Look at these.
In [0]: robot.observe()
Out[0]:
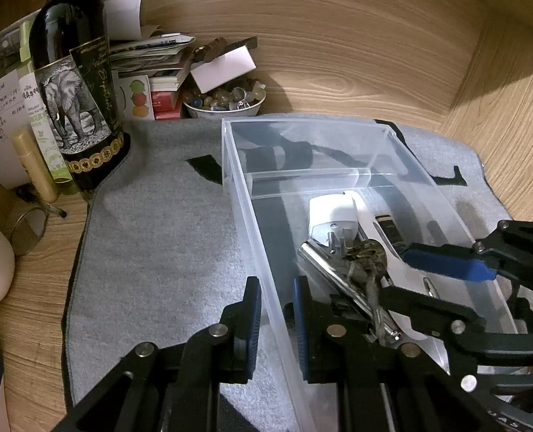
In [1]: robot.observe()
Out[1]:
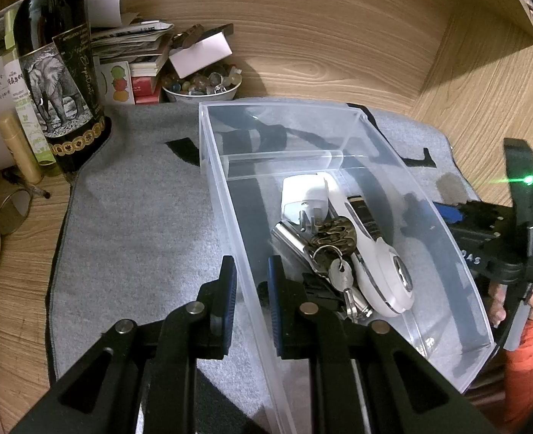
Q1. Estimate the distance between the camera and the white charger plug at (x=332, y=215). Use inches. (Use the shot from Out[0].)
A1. 6.9 inches

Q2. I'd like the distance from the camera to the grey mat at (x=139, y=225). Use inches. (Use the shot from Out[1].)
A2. 6.9 inches

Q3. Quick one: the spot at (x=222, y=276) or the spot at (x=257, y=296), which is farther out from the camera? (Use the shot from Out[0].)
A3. The spot at (x=222, y=276)

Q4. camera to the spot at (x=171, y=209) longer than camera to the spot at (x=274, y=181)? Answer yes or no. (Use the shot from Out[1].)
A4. No

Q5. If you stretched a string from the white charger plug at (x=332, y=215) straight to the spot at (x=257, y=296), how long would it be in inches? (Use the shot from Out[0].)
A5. 3.9 inches

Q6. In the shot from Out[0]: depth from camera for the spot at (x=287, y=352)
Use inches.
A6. 3.5 inches

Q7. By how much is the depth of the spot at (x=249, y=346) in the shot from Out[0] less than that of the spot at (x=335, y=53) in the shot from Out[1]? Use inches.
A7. 9.6 inches

